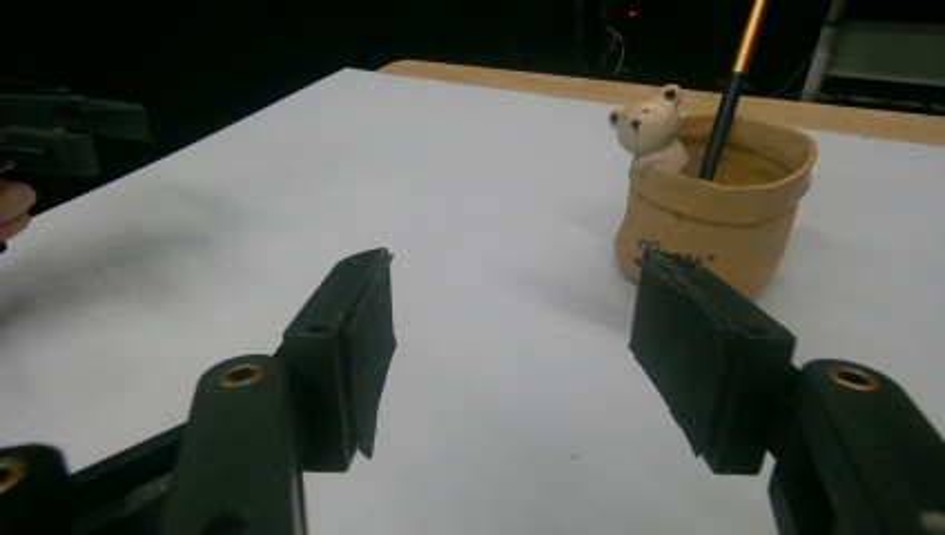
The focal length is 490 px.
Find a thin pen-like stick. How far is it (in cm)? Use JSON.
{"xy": [743, 59], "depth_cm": 23.0}
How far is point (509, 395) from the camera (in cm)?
23.0
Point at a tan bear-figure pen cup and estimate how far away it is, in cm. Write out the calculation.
Pixel: (721, 219)
Opposite edges: (632, 184), (792, 224)
Size in pixels = √((792 - 632)² + (224 - 184)²) = 165 px
True size ≈ 7.2 cm
Distance from the camera = focal length × true size / size in pixels = 490 × 7.2 / 165 = 21.4 cm
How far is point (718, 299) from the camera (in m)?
0.081
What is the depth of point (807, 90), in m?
1.363
